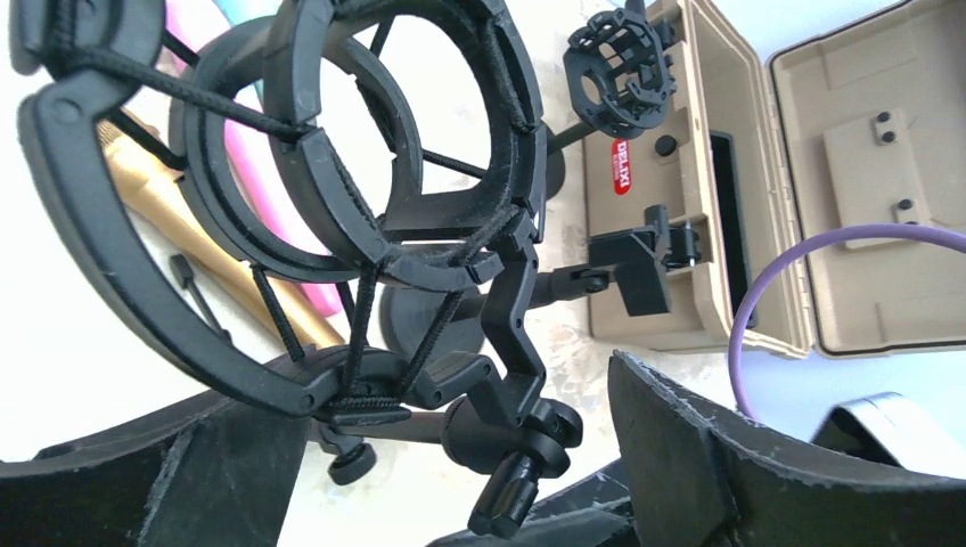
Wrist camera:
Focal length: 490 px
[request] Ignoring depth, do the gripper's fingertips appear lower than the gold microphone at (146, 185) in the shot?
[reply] Yes.
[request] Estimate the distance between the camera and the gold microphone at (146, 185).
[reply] 11.4 in.
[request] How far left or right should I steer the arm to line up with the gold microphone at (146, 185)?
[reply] Left by 7.8 in.
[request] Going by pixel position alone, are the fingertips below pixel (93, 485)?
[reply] No.
